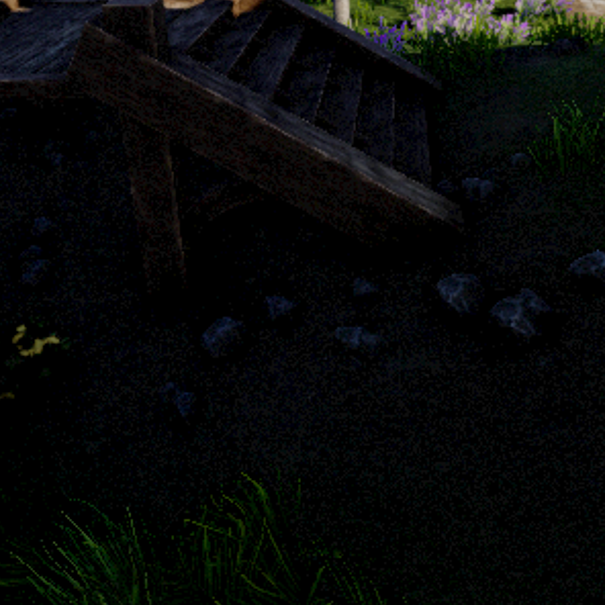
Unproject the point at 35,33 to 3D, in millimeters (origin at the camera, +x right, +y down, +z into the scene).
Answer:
(-2719, -2740, 6078)

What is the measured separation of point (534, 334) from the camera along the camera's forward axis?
3.81 m

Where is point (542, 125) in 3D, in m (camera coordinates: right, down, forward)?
(2.09, -1.59, 5.74)

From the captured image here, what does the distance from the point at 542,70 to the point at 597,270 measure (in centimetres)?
409

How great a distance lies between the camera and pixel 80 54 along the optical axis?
4397mm

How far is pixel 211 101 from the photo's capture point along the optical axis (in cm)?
451

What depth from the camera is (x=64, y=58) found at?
5363mm

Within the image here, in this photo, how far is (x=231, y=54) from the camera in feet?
18.3

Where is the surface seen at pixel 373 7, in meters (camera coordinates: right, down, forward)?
(1.43, -6.00, 12.51)

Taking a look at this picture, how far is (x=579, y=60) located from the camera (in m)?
7.07

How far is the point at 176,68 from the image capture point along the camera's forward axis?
14.6 feet

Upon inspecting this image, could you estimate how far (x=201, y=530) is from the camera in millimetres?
3736

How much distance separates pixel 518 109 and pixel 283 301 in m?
3.13

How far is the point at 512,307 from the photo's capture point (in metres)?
3.89
